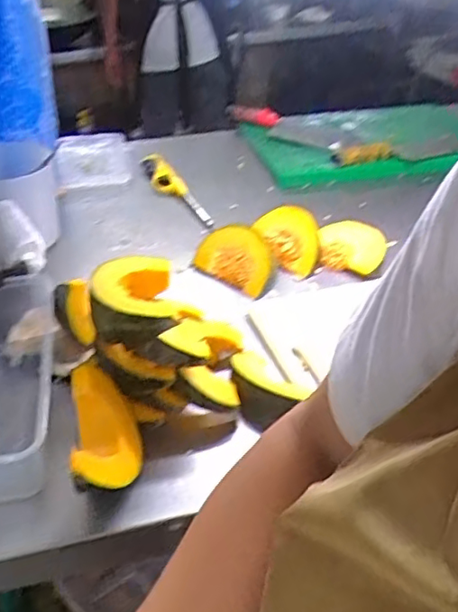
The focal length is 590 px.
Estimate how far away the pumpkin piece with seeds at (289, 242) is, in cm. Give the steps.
Edge pixels: (269, 211), (311, 273)
Physical size ≈ 11.0 cm
Size in the image = √((311 - 269)² + (273 - 211)²) = 75 px
Depth = focal length · physical size / size in the image = 590 · 11.0 / 75 = 86.5 cm
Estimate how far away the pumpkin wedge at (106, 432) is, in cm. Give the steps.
Edge pixels: (92, 359), (91, 485)
Physical size ≈ 11.4 cm
Size in the image = √((92 - 91)² + (485 - 359)²) = 126 px
Depth = focal length · physical size / size in the image = 590 · 11.4 / 126 = 53.4 cm
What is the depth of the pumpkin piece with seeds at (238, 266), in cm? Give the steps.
Edge pixels: (199, 244), (270, 281)
Physical size ≈ 11.2 cm
Size in the image = √((270 - 199)² + (281 - 244)²) = 80 px
Depth = focal length · physical size / size in the image = 590 · 11.2 / 80 = 82.6 cm
